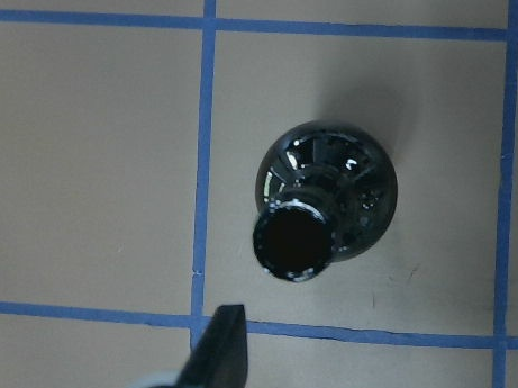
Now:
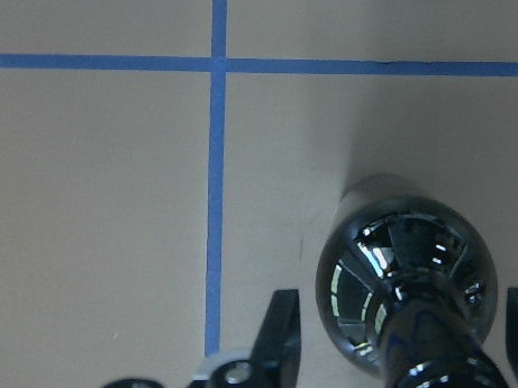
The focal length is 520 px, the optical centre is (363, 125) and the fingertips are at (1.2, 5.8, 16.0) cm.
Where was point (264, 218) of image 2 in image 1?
[245, 156]
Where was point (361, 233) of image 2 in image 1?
[291, 144]
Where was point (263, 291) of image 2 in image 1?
[243, 219]
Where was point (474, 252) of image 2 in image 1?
[380, 170]
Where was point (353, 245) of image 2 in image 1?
[282, 154]
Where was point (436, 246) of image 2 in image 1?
[349, 160]
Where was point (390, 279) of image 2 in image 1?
[302, 170]
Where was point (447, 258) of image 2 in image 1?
[356, 169]
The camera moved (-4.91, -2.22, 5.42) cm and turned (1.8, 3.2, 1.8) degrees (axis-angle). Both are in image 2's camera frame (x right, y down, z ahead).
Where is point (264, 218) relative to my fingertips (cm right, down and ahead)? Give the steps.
Same point in image 1: (245, 156)
Lens distortion: small
Without the rotation = (245, 156) rotated by (-1.8, -3.2, -1.8) degrees = (215, 177)
Parallax in x = 215 − 264 = -49 px
Pixels from centre = 215 − 363 = -148 px
Depth = (focal length × move right − pixels from centre × move ahead) ÷ parallax = (520 × (-4.91) − (-148) × 5.42) ÷ (-49) = (-2553.2 − (-802.16)) ÷ (-49) = -1751.04 ÷ (-49) = 35.7 cm
Right of the camera = (x − centre x) × depth ÷ focal length = (264 − 363) × 35.7 ÷ 520 = -6.8 cm
Down from the camera = (y − centre y) × depth ÷ focal length = (218 − 125) × 35.7 ÷ 520 = 6.4 cm
From the fingertips = (right, down, depth) − fingertips = (-6.8, 6.4, 35.7) − (1.2, 5.8, 16.0) = (-8.0, 0.6, 19.7) cm
Is that point where the fingertips would close? no
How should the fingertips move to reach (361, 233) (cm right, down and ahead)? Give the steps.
Same point in image 1: (291, 144)
Lens distortion: small
Without the rotation = (291, 144) rotated by (-1.8, -3.2, -1.8) degrees = (262, 163)
Parallax in x = 262 − 361 = -99 px
Pixels from centre = 262 − 363 = -101 px
Depth = (focal length × move right − pixels from centre × move ahead) ÷ parallax = (520 × (-4.91) − (-101) × 5.42) ÷ (-99) = (-2553.2 − (-547.42)) ÷ (-99) = -2005.78 ÷ (-99) = 20.3 cm
Right of the camera = (x − centre x) × depth ÷ focal length = (361 − 363) × 20.3 ÷ 520 = -0.1 cm
Down from the camera = (y − centre y) × depth ÷ focal length = (233 − 125) × 20.3 ÷ 520 = 4.2 cm
From the fingertips = (right, down, depth) − fingertips = (-0.1, 4.2, 20.3) − (1.2, 5.8, 16.0) = (-1.3, -1.6, 4.3) cm
Is that point where the fingertips would close? no
